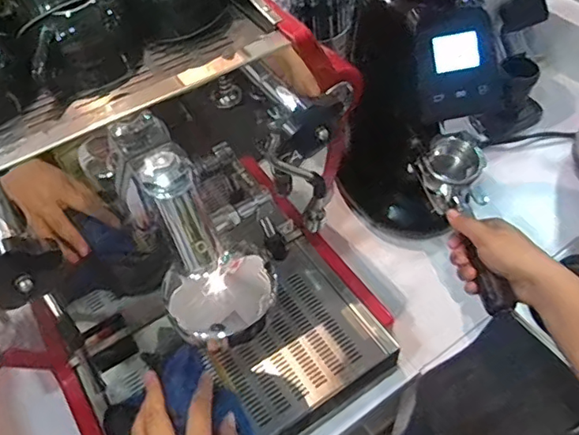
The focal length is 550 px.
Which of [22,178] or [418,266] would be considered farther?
[418,266]

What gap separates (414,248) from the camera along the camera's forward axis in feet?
2.515

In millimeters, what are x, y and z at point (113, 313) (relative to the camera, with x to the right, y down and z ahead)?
(-200, 108, 627)

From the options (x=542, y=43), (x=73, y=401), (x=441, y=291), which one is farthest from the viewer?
(x=542, y=43)

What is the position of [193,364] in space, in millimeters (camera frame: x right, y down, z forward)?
(-91, 139, 531)

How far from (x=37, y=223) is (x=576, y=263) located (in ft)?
2.240

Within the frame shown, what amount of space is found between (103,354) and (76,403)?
0.052 metres

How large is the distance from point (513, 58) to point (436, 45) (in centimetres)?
33.7

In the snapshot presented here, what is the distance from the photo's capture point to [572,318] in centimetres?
52.1

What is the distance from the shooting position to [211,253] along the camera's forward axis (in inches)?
18.24

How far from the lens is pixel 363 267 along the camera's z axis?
75.5 cm

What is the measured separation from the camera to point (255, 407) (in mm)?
550

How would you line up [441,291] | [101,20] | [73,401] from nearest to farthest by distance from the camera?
[101,20]
[73,401]
[441,291]

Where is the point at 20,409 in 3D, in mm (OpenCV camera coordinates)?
(-309, 218, 638)

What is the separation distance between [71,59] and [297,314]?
1.130 ft

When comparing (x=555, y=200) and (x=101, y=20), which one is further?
(x=555, y=200)

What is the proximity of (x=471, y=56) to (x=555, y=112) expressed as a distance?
1.314ft

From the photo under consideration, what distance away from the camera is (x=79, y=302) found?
624 mm

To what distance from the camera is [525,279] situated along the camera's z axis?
1.794 feet

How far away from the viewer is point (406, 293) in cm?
71.8

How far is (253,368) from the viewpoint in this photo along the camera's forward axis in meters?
0.573

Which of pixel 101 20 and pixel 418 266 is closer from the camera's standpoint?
pixel 101 20

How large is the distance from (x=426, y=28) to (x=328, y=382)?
1.236ft
